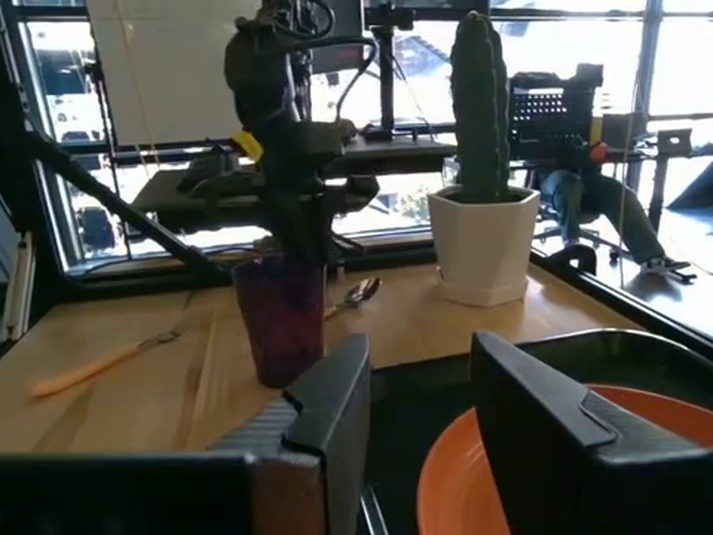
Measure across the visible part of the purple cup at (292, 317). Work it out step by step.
Real size ≈ 7.6 cm
Edges: (246, 329), (322, 310)
Size in pixels = sqrt((322 - 246)^2 + (329 - 310)^2) = 78 px
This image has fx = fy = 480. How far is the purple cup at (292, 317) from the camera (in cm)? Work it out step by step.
Distance from the camera = focal length * real size / size in pixels = 480 * 7.6 / 78 = 46.8 cm
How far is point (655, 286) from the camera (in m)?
2.902
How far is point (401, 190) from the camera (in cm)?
129.4
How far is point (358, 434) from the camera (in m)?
0.084
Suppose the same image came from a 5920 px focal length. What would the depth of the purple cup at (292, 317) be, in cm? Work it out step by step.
Distance from the camera = focal length * real size / size in pixels = 5920 * 7.6 / 78 = 576.8 cm
